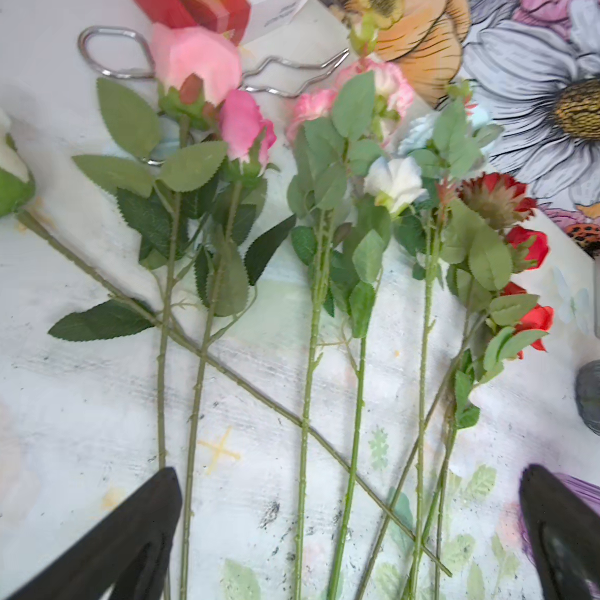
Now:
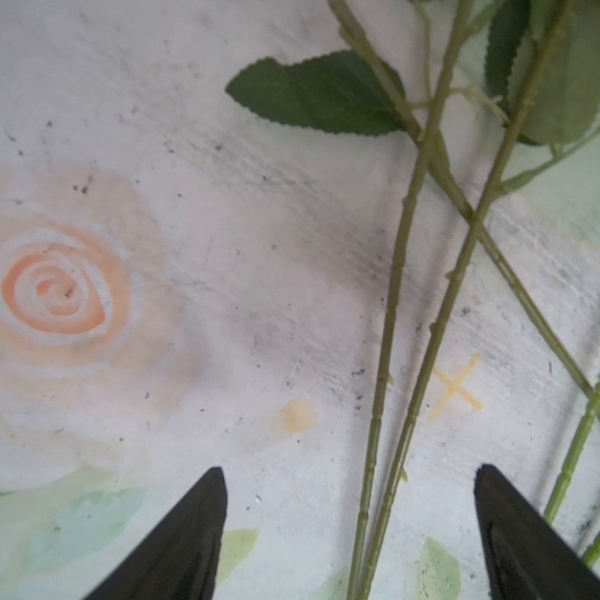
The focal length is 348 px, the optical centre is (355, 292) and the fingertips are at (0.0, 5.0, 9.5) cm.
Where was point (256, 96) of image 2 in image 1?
[65, 332]
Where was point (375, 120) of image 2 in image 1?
[136, 325]
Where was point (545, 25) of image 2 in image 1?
[214, 268]
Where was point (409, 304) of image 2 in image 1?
[179, 409]
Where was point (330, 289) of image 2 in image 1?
[126, 414]
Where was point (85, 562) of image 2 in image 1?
out of view
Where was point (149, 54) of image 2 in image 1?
[2, 325]
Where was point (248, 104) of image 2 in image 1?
[61, 337]
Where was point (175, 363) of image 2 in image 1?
[21, 487]
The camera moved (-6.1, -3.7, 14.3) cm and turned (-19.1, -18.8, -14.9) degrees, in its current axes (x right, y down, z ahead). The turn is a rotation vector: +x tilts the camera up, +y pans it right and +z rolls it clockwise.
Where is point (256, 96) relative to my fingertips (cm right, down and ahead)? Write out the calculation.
Same point in image 1: (65, 332)
Lens distortion: small, but non-square pixels can throw off triangulation
Depth ≈ 9.7 cm
Right of the camera ≈ -2.7 cm
Down from the camera ≈ -5.1 cm
From the fingertips = (right, down, depth) − fingertips = (-2.7, -5.1, 9.7) − (0.0, 5.0, 9.5) = (-2.7, -10.1, 0.2) cm
If I closed now, would that point be between the fingertips? no
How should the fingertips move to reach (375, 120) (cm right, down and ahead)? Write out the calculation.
Same point in image 1: (136, 325)
Lens distortion: small
Corrected for the turn = (136, 325) rotated by (19.1, 18.8, 14.9) degrees = (279, 172)
Shift in x = 279 − 375 = -96 px
Pixels from centre = 279 − 355 = -76 px
Depth = (focal length × move right − pixels from centre × move ahead) ÷ shift = (348 × (-6.1) − (-76) × 14.3) ÷ (-96) = (-2122.8 − (-1086.8)) ÷ (-96) = -1036 ÷ (-96) = 10.8 cm
Right of the camera ≈ 0.6 cm
Down from the camera ≈ -5.0 cm
From the fingertips = (right, down, depth) − fingertips = (0.6, -5.0, 10.8) − (0.0, 5.0, 9.5) = (0.6, -10.0, 1.3) cm
If I closed now, would that point be between the fingertips? no
